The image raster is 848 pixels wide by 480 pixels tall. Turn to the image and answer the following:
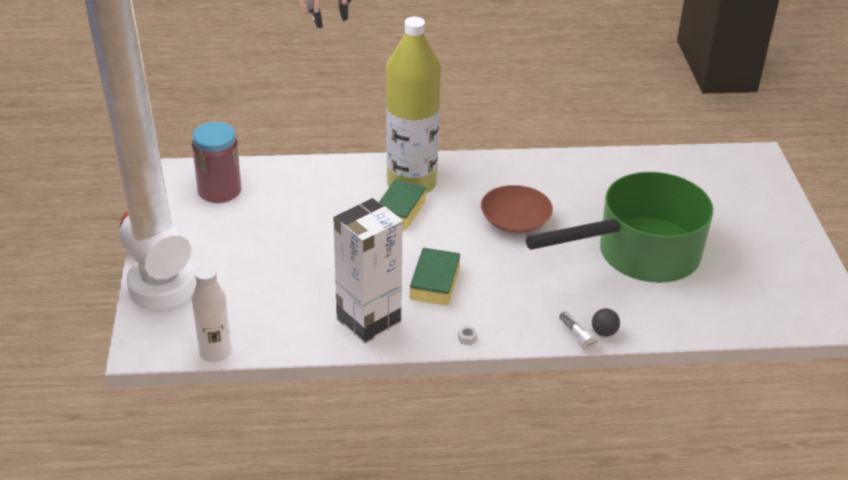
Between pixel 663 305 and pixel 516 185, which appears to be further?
pixel 516 185

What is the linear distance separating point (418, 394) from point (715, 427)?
28.00 inches

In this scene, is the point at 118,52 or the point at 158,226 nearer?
the point at 118,52

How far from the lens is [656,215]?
1.99 m

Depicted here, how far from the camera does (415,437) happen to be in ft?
9.12

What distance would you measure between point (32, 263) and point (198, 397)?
708 millimetres

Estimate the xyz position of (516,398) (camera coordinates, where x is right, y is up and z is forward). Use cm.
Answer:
(22.4, -38.4, 288.4)

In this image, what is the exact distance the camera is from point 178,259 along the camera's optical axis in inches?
69.53

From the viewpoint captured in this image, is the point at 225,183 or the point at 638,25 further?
the point at 638,25

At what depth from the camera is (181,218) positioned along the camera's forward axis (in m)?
1.97

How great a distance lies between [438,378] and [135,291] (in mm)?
1264

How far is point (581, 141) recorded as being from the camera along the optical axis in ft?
12.26

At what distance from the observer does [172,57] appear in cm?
407.2

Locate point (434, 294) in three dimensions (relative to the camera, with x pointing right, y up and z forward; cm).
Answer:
(1.6, -8.3, 181.1)

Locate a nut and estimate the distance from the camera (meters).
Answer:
[467, 332], 1.770 meters

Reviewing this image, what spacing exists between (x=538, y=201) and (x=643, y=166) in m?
0.24

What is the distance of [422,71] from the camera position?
188.6 cm

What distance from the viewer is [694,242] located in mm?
1839

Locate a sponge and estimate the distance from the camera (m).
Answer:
(435, 276), 1.828 m
